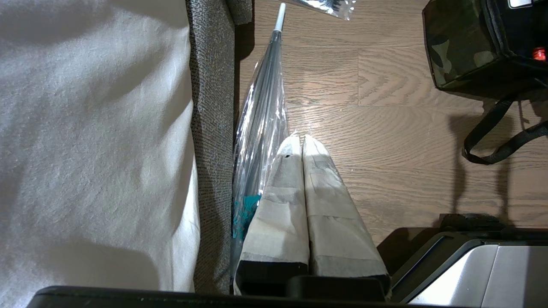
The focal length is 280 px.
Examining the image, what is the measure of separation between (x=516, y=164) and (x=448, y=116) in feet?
0.56

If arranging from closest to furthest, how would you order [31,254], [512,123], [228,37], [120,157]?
[31,254] < [120,157] < [228,37] < [512,123]

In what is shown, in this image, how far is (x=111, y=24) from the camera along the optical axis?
6.62 inches

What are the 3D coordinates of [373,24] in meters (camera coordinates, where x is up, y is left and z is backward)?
(0.298, -0.216, -0.613)

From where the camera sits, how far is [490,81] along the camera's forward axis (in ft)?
1.70

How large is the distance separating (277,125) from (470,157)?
40.8cm

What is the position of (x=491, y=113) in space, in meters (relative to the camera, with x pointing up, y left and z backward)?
(0.092, -0.432, -0.555)

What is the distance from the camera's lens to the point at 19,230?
0.375 ft

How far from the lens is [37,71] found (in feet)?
0.40

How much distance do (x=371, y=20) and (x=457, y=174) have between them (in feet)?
1.24

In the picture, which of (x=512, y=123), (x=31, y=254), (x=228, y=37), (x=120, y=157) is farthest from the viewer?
(x=512, y=123)

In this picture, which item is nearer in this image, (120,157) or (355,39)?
(120,157)

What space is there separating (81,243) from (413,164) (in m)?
0.59

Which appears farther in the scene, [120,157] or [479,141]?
[479,141]

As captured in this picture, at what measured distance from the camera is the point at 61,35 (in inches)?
5.36

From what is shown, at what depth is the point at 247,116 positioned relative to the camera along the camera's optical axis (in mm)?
578

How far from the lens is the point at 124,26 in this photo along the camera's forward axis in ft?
0.59

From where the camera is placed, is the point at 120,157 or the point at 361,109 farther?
the point at 361,109

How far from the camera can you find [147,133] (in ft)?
0.67

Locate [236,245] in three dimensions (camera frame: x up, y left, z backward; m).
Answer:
(-0.153, 0.069, -0.500)

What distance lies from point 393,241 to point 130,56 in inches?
22.70

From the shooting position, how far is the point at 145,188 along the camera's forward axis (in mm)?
197

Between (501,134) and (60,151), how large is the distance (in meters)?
0.73
